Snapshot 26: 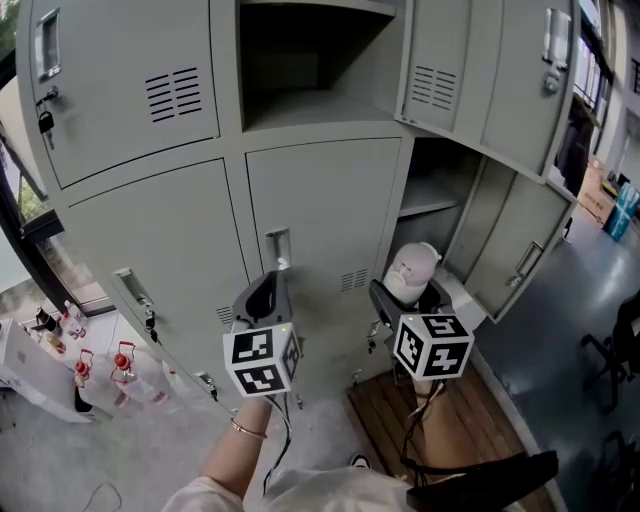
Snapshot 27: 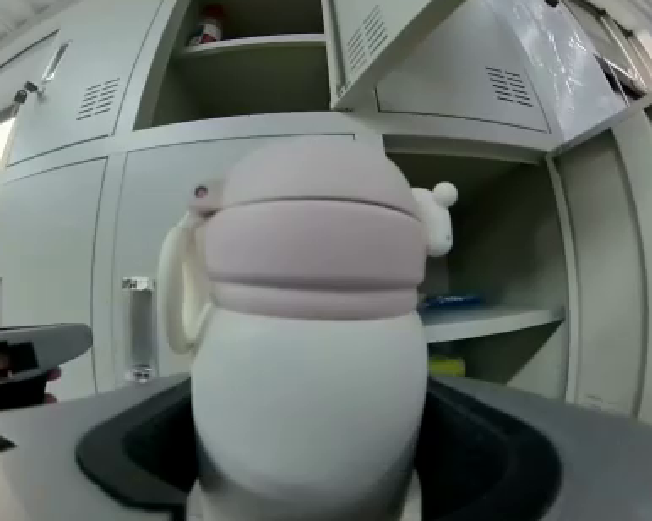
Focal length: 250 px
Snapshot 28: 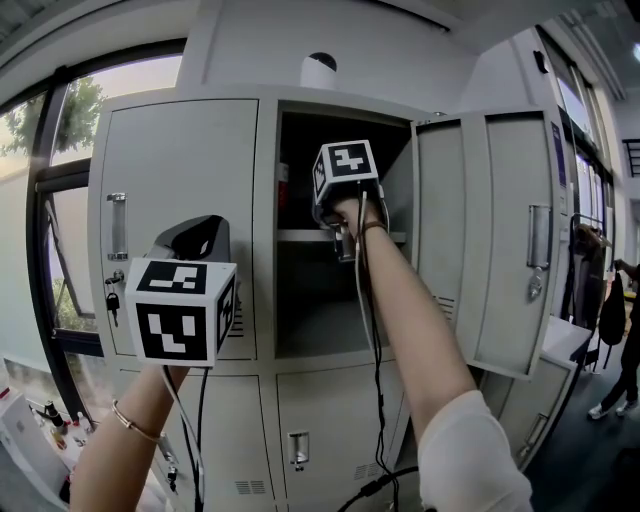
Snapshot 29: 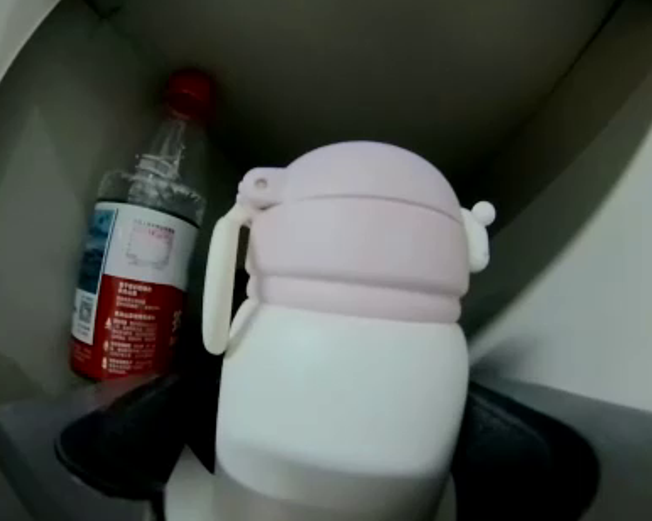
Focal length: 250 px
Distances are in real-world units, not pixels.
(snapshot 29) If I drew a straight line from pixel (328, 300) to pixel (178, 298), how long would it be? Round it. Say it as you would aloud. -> Eleven centimetres
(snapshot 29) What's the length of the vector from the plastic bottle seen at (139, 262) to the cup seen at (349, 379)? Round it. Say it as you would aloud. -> Eleven centimetres
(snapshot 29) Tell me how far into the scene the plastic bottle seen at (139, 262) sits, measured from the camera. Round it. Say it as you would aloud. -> Eleven centimetres
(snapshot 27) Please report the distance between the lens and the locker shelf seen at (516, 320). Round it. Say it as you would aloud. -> Thirty centimetres
